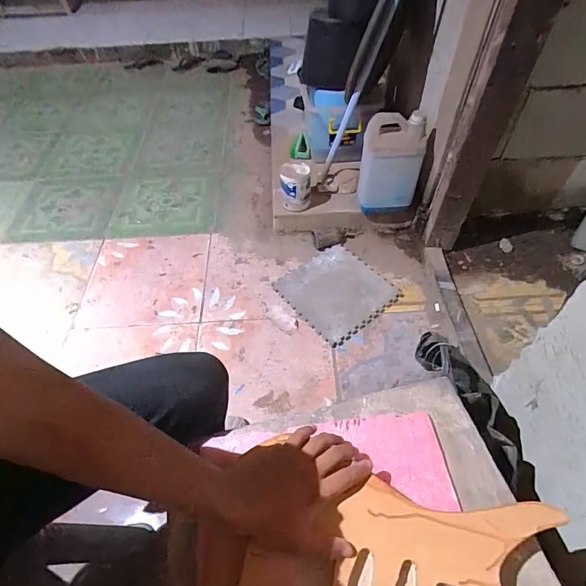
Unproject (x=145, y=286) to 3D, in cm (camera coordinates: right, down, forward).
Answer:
(-48.7, -2.1, 126.0)

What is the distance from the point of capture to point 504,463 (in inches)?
26.59

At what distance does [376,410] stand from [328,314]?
59.4 centimetres

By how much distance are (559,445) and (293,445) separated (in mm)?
520

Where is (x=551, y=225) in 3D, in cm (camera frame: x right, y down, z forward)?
(88.9, -23.2, 131.4)

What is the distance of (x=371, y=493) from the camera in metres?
0.464

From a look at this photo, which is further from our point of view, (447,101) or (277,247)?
(277,247)

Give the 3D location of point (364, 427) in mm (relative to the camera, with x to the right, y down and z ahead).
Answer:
(104, 196, 556)

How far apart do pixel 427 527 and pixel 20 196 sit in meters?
1.826

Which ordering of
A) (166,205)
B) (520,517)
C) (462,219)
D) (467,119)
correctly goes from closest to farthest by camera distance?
1. (520,517)
2. (467,119)
3. (462,219)
4. (166,205)

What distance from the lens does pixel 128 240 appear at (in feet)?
4.479

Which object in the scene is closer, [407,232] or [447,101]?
[447,101]

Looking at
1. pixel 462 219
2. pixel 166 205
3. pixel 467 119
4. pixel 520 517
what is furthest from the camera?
pixel 166 205

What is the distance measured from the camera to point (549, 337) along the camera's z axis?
700 mm

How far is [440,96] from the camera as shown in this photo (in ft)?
3.450

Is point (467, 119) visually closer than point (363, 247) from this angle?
Yes

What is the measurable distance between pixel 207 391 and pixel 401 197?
968 mm

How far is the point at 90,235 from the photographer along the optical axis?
4.594 ft

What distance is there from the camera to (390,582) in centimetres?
41.5

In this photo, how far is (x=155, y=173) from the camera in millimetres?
1592

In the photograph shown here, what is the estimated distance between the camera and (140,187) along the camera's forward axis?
1548mm

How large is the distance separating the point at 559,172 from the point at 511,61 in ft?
1.590

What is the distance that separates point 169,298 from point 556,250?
1.318 metres
